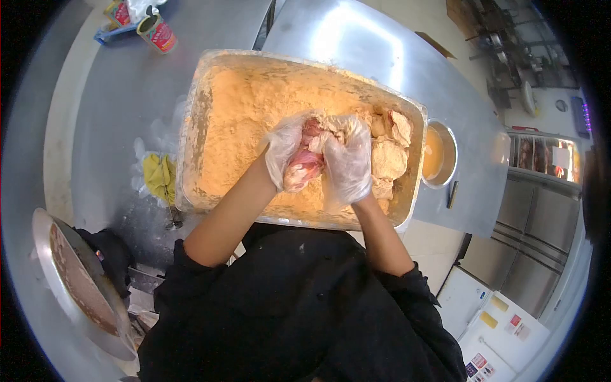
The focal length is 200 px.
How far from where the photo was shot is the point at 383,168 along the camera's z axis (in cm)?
43.0

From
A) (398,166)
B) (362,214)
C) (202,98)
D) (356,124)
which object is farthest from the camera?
(398,166)

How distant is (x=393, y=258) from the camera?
0.985 ft

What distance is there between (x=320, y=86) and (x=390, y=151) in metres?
0.223

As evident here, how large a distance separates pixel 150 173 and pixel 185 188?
0.207m

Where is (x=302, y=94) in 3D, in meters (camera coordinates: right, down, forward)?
(0.007, -0.236, 0.420)

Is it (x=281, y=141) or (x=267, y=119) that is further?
(x=267, y=119)

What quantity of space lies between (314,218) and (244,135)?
0.260 metres

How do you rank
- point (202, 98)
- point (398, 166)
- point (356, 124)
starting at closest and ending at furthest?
point (356, 124), point (202, 98), point (398, 166)

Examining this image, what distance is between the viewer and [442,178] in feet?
1.661

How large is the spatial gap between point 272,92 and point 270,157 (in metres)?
0.269

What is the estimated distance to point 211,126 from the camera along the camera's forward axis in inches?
15.94

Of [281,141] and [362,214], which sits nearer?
[281,141]

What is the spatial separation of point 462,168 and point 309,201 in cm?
68.1

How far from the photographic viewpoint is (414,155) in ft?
1.377

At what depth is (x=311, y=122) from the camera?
0.251 m

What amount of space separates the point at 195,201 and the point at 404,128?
47.9 cm

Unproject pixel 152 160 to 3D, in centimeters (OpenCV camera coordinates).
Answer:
(-38.4, -8.9, 40.2)

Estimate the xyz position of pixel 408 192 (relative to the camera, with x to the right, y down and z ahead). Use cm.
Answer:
(27.4, -0.6, 44.0)

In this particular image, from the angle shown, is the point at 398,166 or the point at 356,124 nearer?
the point at 356,124

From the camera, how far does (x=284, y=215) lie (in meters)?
0.384

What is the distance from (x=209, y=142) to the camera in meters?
0.413

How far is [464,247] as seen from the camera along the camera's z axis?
1.992m
